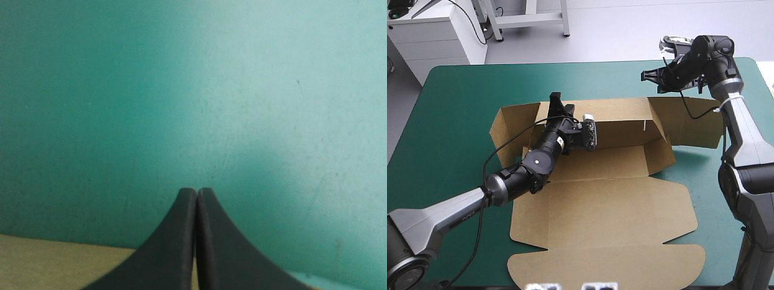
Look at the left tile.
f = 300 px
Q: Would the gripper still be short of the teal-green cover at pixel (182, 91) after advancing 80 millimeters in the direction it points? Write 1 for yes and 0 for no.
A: 1
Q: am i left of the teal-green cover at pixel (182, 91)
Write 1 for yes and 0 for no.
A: 0
